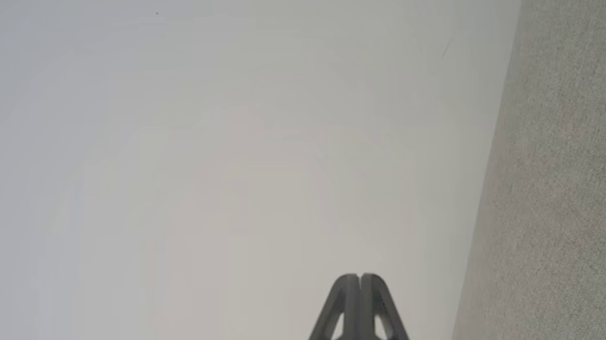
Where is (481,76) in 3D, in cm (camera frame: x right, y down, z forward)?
(22.0, -11.5, 51.3)

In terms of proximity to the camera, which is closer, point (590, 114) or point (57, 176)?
point (590, 114)

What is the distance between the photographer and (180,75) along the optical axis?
1.660ft

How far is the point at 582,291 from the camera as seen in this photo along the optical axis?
0.630 ft

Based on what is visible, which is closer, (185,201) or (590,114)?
(590,114)

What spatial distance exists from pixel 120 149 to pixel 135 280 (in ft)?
0.626

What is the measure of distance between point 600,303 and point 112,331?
0.643m

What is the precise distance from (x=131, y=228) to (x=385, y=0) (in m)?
0.422

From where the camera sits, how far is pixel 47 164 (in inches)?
21.37

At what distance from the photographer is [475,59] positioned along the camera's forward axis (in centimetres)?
50.7

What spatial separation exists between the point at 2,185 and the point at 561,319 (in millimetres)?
613

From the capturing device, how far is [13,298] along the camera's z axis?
2.007ft

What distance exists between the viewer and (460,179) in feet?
1.833

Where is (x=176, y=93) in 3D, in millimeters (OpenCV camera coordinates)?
(-141, -85, 513)

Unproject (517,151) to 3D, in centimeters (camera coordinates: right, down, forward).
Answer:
(15.6, -1.4, 29.6)

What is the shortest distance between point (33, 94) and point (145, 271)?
0.252 m

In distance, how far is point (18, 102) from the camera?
514 mm

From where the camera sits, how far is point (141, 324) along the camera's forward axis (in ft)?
2.059

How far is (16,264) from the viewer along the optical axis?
59.3 cm

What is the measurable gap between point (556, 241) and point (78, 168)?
0.523 meters
